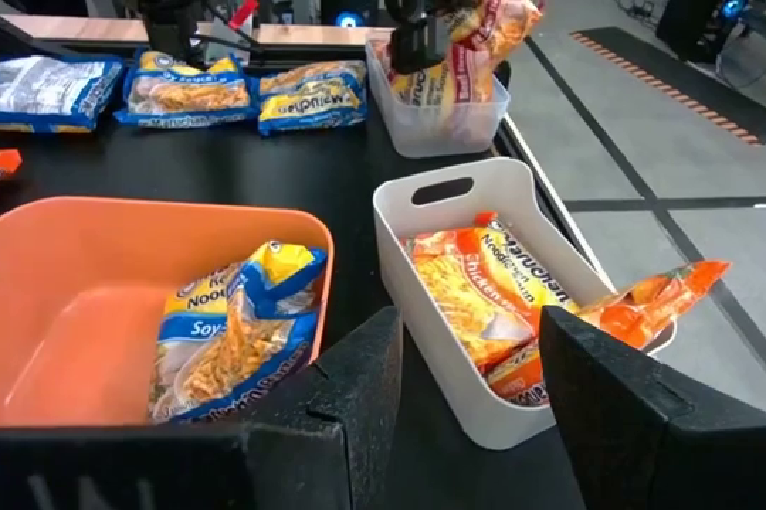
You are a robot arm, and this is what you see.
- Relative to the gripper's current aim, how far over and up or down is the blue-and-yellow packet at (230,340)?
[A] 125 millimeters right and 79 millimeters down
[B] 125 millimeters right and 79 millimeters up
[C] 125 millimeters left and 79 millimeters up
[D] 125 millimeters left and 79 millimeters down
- [D]
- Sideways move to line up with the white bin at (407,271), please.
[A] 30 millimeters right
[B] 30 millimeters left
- [B]
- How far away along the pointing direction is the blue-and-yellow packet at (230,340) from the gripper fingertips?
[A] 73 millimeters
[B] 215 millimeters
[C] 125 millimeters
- [C]
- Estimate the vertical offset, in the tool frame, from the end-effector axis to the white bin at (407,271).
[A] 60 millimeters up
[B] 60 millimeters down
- [B]
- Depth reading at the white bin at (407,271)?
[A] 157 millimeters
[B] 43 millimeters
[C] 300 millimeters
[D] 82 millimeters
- [C]
